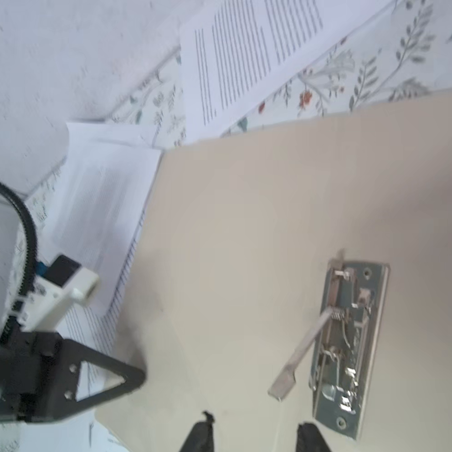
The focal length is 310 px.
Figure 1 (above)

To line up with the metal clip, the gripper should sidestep right.
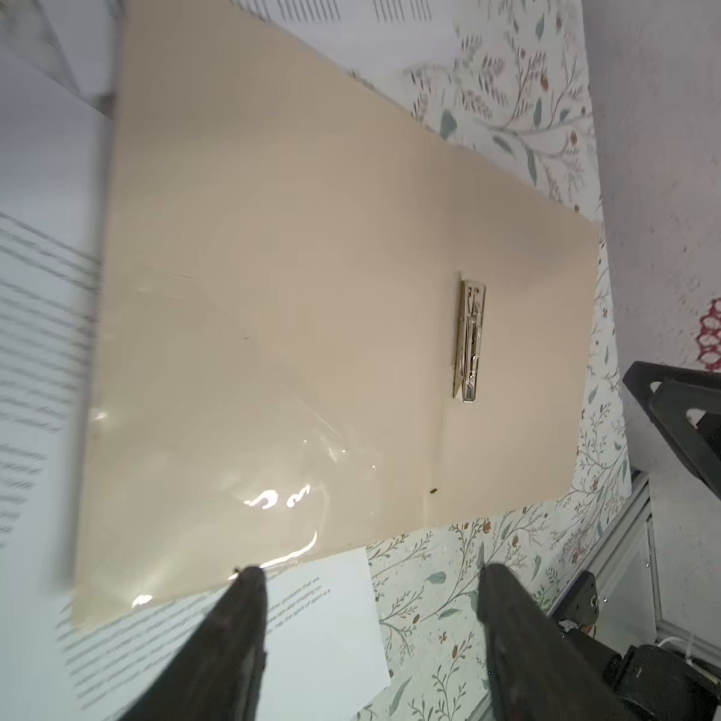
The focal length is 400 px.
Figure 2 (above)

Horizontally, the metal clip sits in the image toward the right.
